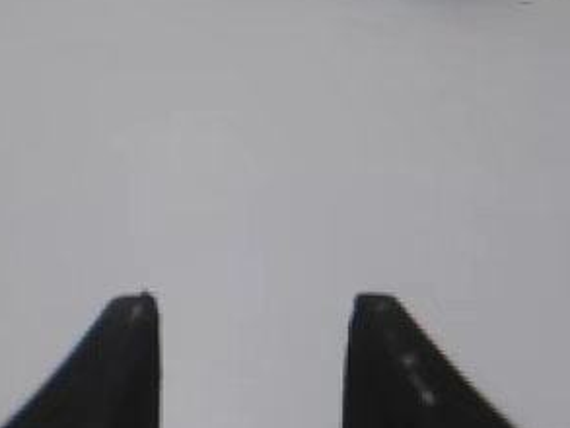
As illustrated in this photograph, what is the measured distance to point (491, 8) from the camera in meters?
0.441

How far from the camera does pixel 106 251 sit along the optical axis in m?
0.365

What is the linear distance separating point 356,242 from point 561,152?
3.76 inches

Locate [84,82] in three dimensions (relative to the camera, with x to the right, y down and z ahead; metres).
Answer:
(-0.088, -0.057, 0.410)

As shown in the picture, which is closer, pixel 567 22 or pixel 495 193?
pixel 495 193

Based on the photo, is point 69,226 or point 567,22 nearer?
point 69,226

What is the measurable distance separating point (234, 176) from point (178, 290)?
0.056 m

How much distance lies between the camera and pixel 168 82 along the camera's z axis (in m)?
0.411

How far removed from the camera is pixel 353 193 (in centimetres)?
38.2

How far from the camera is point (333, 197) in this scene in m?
0.381

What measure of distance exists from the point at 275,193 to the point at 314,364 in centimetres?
7.3

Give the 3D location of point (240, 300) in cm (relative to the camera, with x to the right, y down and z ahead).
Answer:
(-1.7, 3.2, 35.5)

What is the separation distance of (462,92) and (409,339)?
318mm

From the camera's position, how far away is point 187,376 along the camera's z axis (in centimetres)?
33.9

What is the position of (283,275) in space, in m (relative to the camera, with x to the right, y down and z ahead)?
(-0.001, 0.023, 0.361)

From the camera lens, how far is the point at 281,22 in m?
0.432

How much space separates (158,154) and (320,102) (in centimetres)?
7.3

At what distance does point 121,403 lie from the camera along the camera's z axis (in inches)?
3.63

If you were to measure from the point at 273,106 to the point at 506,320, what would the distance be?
0.423 ft

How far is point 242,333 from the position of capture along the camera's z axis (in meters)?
0.348
